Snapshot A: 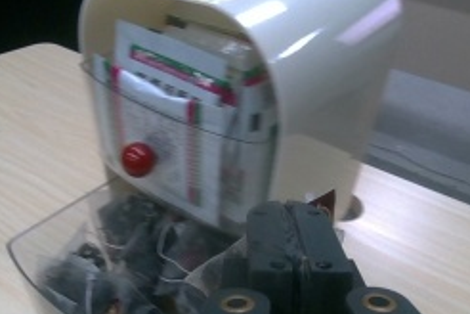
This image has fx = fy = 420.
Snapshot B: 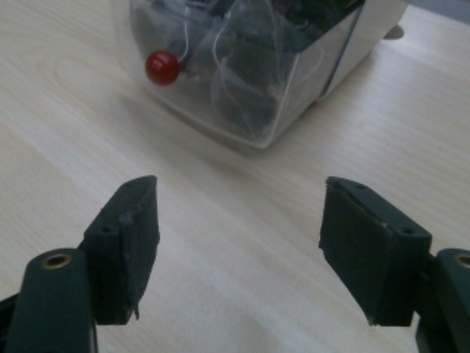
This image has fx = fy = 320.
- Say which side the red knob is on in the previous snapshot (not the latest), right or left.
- left
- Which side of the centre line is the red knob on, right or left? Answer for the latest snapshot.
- left
